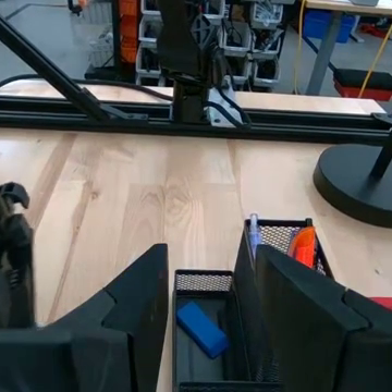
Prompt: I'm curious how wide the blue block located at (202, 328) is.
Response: 2.4 cm

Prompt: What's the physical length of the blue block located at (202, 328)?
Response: 5.1 cm

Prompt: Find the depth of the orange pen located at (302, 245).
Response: 24.2 cm

